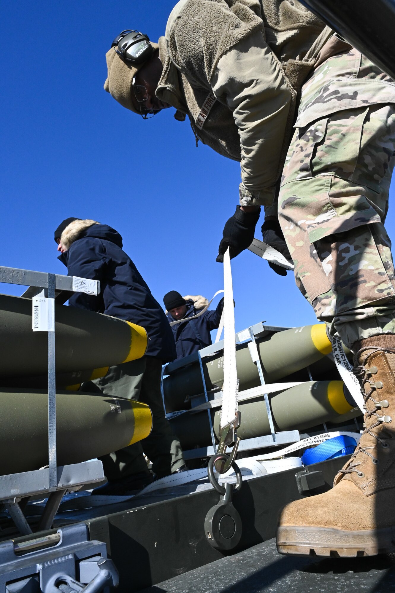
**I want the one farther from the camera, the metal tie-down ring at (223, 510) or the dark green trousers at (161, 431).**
The dark green trousers, by depth.

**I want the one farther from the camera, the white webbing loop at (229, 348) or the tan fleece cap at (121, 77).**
The tan fleece cap, by depth.

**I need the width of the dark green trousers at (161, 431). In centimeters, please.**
I'd estimate 35.8 centimeters.

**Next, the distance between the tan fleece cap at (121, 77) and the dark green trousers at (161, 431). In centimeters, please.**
It's about 164.5 centimeters.

